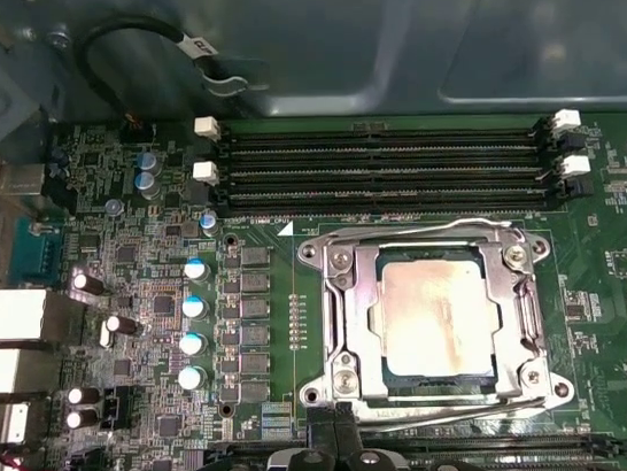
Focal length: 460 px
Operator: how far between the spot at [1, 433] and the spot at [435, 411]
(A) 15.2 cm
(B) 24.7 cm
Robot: (A)
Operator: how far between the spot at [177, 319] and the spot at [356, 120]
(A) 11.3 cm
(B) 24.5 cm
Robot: (A)
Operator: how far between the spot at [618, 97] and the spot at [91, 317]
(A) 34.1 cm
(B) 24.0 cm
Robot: (B)
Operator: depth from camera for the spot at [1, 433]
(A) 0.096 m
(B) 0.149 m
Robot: (B)
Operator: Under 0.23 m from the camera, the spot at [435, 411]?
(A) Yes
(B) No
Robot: (A)
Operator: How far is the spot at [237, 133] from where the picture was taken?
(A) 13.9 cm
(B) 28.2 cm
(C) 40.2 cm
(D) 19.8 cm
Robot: (D)
